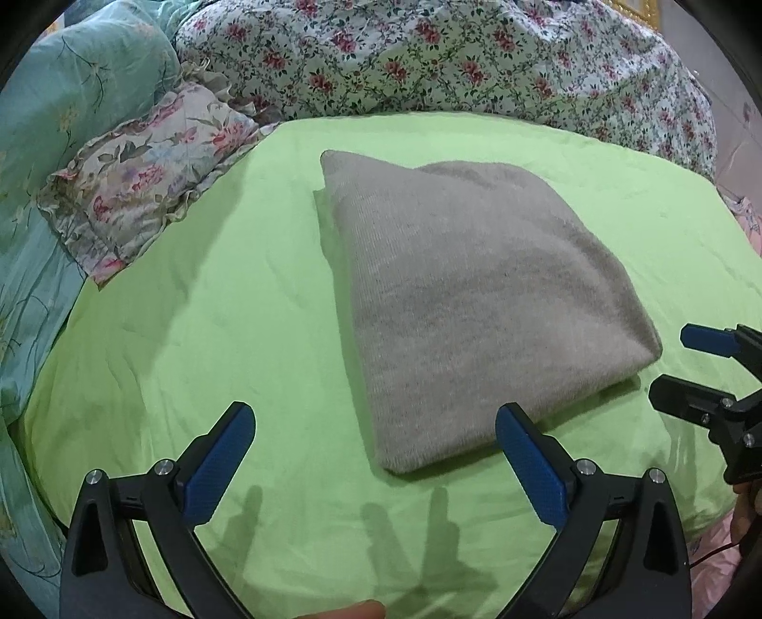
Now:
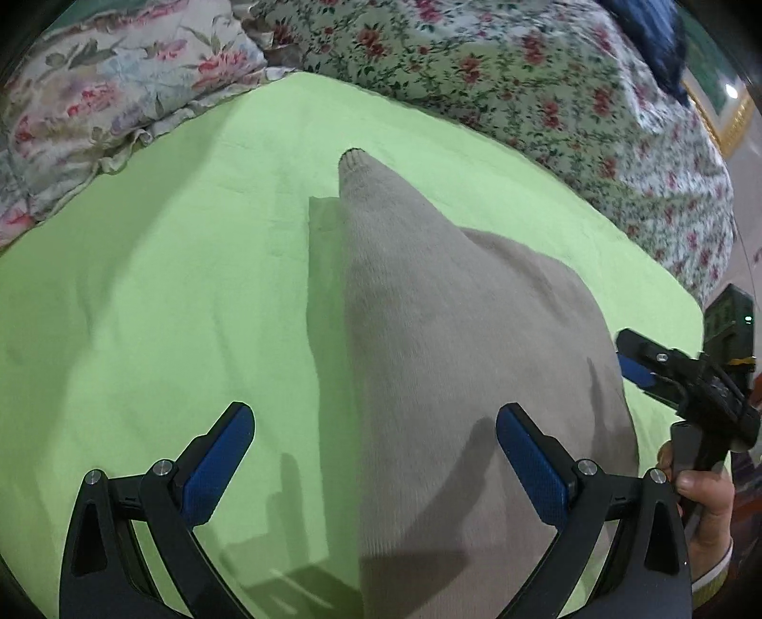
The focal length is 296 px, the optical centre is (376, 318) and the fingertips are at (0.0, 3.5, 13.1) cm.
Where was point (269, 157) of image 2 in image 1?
[281, 177]
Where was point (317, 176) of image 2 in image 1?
[315, 177]
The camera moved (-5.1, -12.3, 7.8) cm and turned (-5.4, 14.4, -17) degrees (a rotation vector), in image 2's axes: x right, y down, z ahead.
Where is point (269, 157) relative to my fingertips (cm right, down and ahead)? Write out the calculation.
Same point in image 1: (281, 177)
Lens distortion: too large to triangulate
Depth by eye ≈ 23.5 cm
Right of the camera ≈ -10.1 cm
Down from the camera ≈ -15.1 cm
Offset = (right, down, depth) − fingertips = (-10.1, -15.1, 23.5) − (0.0, 3.5, 13.1) = (-10.1, -18.6, 10.4) cm
Between the fingers? no
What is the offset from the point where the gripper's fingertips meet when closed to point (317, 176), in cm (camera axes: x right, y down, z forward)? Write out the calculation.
Same point in image 1: (315, 177)
Lens distortion: too large to triangulate
Depth by eye ≈ 24.0 cm
Right of the camera ≈ -5.3 cm
Down from the camera ≈ -12.7 cm
Offset = (right, down, depth) − fingertips = (-5.3, -12.7, 24.0) − (0.0, 3.5, 13.1) = (-5.3, -16.2, 10.9) cm
Between the fingers? no
